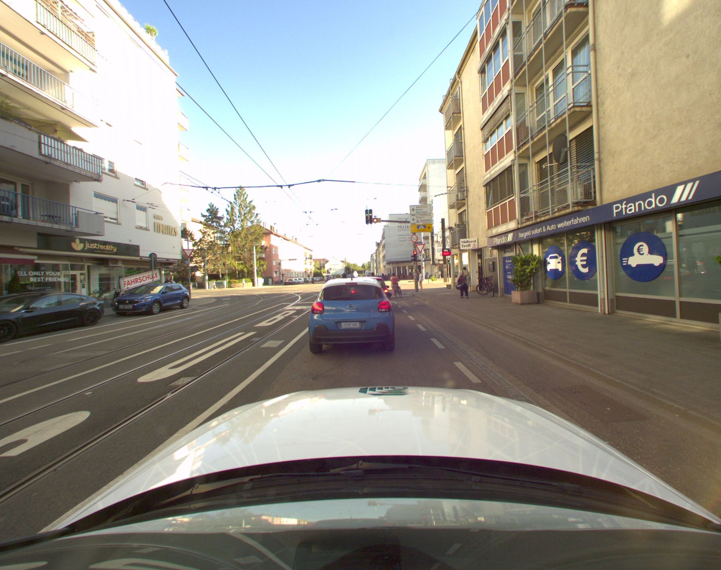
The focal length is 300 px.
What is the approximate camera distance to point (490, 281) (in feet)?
48.5

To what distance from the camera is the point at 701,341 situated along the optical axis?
4.70m

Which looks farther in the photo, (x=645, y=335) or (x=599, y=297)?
(x=599, y=297)

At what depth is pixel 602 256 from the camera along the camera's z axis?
7.75 m

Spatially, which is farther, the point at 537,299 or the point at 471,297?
the point at 471,297

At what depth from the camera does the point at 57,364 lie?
6289mm

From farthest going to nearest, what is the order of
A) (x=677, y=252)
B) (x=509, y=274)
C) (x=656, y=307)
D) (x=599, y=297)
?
1. (x=509, y=274)
2. (x=599, y=297)
3. (x=656, y=307)
4. (x=677, y=252)

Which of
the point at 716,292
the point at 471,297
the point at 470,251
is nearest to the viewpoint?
the point at 716,292

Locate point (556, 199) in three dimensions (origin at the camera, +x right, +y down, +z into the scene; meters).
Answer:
(6.16, -2.62, 8.91)

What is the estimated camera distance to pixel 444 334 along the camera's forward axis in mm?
7701

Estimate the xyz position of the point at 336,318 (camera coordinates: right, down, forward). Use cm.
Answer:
(-42, 61, 573)

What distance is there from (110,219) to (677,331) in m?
25.8

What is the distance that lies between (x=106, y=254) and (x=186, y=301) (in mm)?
5085

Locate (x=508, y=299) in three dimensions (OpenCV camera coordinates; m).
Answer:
(6.56, 0.63, 12.83)

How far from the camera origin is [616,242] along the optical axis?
7.64 metres

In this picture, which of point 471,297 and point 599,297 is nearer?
point 599,297

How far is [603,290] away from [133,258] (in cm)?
2458

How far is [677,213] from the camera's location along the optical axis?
702 cm

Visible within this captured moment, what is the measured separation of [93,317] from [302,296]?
11.9m

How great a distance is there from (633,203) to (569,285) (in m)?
3.73

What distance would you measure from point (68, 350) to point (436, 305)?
12.0 meters

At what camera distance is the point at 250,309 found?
50.6 ft

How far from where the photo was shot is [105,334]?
397 inches
